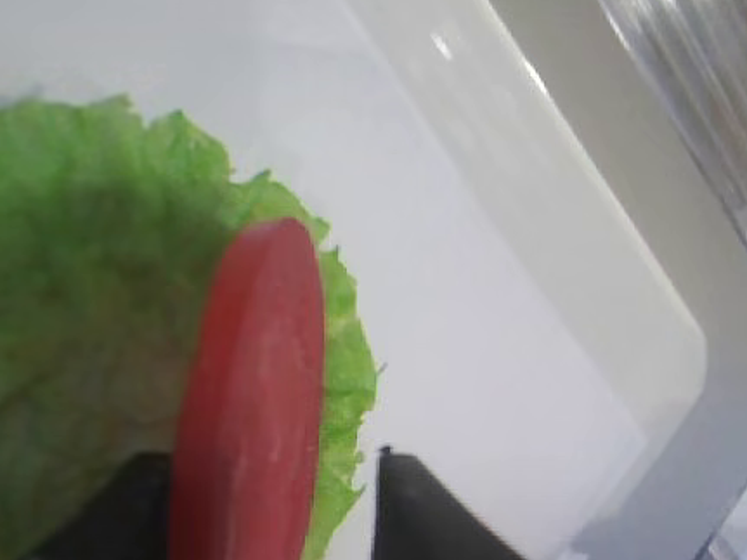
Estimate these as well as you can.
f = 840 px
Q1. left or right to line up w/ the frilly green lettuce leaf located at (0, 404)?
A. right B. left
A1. B

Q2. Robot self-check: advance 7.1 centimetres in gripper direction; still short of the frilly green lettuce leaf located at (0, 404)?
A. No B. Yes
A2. A

